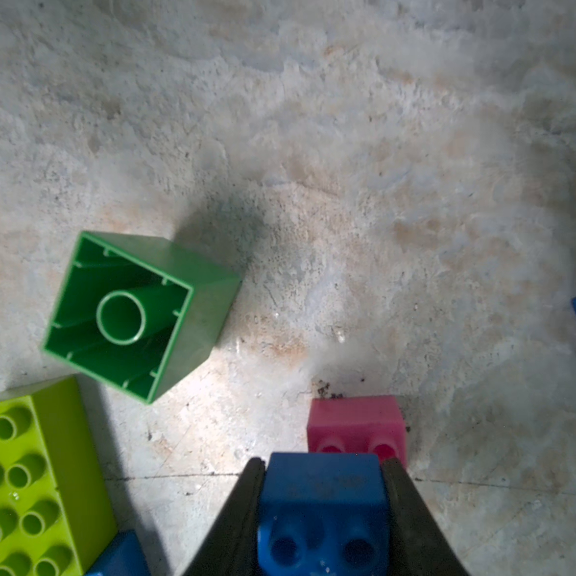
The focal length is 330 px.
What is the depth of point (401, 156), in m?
0.12
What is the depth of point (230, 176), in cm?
12.0
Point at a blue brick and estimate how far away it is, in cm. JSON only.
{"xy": [324, 511], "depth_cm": 7.2}
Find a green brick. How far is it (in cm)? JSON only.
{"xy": [142, 312], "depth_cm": 8.6}
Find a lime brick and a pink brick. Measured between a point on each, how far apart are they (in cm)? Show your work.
Lime brick: pixel (25, 481), depth ≈ 11.4 cm
Pink brick: pixel (354, 422), depth ≈ 10.6 cm
Difference in the image plane ≈ 11.6 cm
Depth difference = 11.4 - 10.6 = 0.8 cm
Total distance = √(difference in the image plane² + depth difference²) = √(11.6² + 0.8²) = 11.6 cm
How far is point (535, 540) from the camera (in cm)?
12.7
